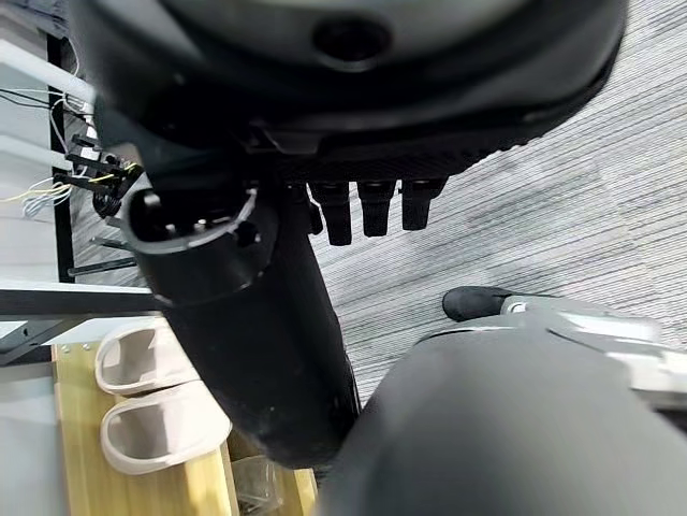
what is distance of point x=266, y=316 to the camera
~7.6 centimeters
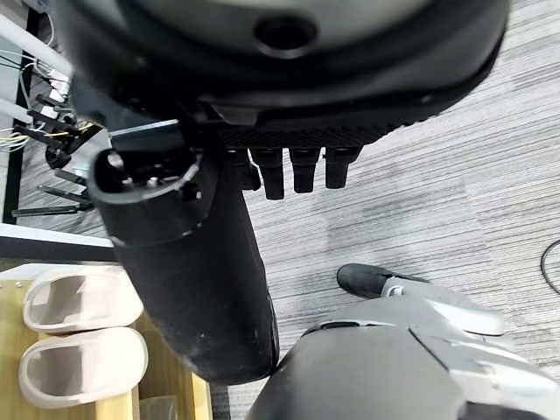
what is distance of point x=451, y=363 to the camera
~9.2 centimeters
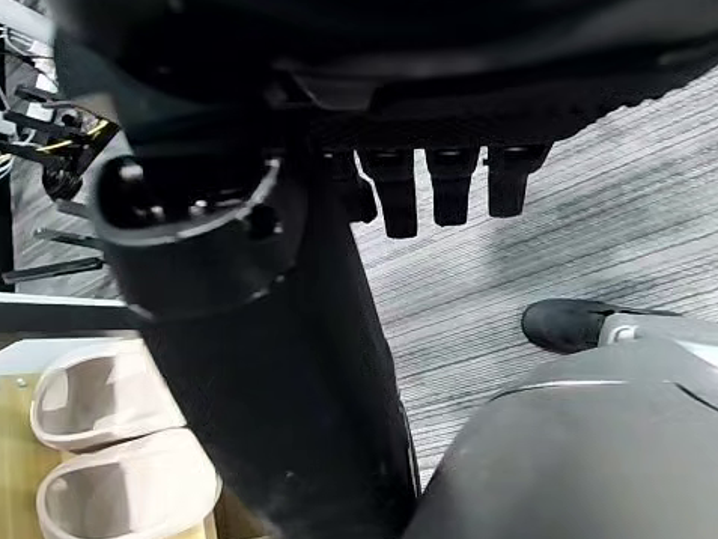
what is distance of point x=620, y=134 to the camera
~56.6 centimeters
